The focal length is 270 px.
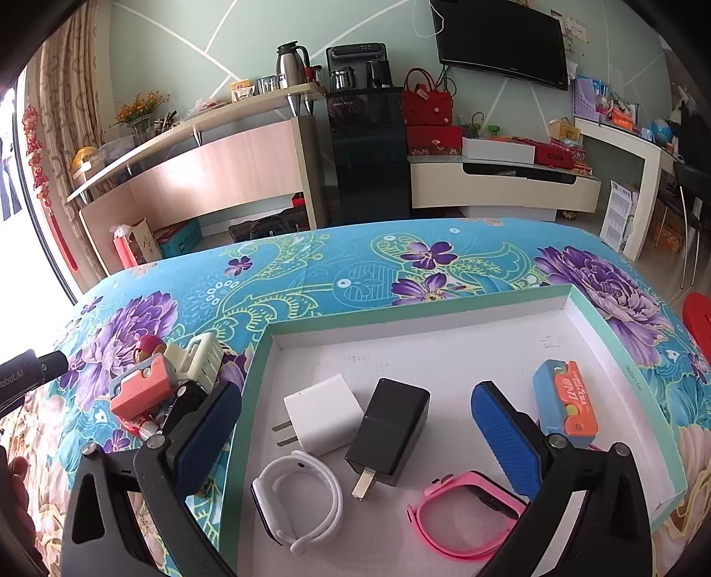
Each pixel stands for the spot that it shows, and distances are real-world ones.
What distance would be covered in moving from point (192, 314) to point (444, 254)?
31.0 centimetres

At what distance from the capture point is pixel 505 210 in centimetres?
126.9

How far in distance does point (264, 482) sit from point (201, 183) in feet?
5.166

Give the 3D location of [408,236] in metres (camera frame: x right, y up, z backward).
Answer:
(0.071, 0.090, -0.347)

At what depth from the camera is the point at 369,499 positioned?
129mm

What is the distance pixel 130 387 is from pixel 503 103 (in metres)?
1.953

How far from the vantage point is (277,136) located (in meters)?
1.121

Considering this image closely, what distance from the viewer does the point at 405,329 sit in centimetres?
22.3

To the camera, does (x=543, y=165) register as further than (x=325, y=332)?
Yes

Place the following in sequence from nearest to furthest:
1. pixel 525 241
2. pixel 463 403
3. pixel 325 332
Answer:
1. pixel 463 403
2. pixel 325 332
3. pixel 525 241

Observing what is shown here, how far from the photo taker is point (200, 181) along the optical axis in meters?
1.221

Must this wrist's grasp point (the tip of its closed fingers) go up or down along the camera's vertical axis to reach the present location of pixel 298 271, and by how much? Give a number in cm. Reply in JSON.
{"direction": "up", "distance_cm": 7.6}

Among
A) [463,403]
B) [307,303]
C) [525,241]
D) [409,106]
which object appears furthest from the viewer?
[409,106]

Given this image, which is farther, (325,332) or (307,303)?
(307,303)

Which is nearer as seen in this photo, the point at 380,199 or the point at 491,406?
the point at 491,406

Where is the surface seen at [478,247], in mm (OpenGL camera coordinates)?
(157, 73, -312)

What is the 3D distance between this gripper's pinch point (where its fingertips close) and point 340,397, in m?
0.037

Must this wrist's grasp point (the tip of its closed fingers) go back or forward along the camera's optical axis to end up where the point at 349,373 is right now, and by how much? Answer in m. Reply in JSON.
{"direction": "forward", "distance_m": 0.076}

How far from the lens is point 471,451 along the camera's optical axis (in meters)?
0.142

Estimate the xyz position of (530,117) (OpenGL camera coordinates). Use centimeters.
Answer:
(113.3, 121.1, -116.0)

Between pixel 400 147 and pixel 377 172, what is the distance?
6.23 inches

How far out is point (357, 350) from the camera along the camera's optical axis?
0.724 feet

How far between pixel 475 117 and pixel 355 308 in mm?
1612

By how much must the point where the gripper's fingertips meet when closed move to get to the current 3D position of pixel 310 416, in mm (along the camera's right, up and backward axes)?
(-27, -30, -23)

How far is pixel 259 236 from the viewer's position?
106.2 centimetres

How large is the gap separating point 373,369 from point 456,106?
162.2 cm

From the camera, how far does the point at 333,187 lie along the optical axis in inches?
56.14
